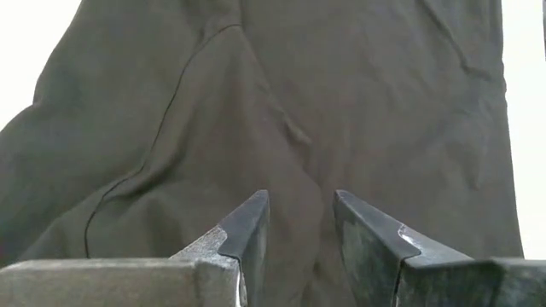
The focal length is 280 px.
**Is pixel x=13, y=175 further back in the scene than pixel x=457, y=98? (Y/N)**
N

**What's the front-to-back distance from pixel x=56, y=130 to pixel x=439, y=139, relative to the camera? Tell me briefly.**
Roughly 7.0 cm farther from the camera.

**Kindly provide the distance between pixel x=439, y=139 and pixel x=457, y=98. Tell me briefly.**
Around 5.8 cm, point to point.

